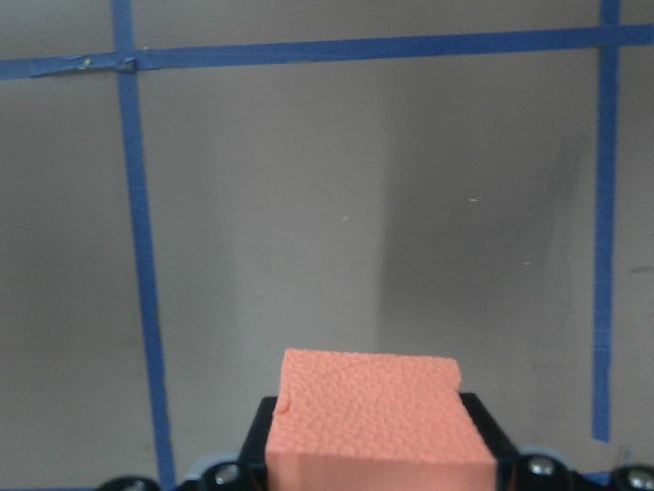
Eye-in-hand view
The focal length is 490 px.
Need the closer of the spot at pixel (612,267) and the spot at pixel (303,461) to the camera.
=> the spot at pixel (303,461)
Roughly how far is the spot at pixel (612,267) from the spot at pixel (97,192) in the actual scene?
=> 27.5 cm
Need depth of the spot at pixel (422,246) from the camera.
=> 25.7 cm
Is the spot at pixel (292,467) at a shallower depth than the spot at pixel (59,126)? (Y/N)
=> Y
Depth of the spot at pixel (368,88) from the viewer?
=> 24.6 cm
